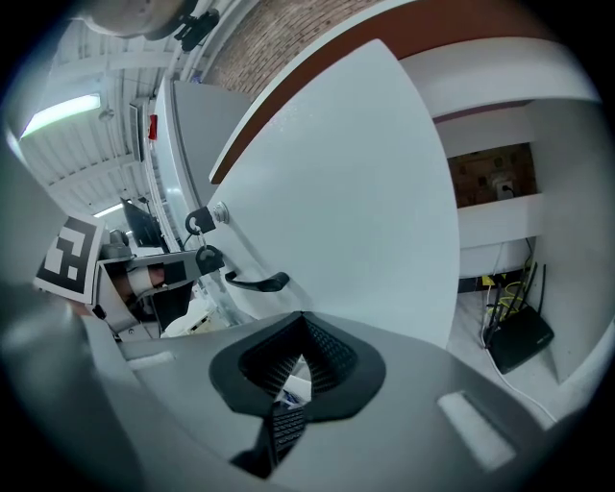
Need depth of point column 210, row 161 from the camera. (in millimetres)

507 millimetres

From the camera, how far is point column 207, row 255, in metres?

0.157 metres

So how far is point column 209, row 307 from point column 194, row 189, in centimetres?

44.8 centimetres

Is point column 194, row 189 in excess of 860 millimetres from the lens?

no

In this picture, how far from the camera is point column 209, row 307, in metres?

0.471 metres

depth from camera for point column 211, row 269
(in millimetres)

160 millimetres

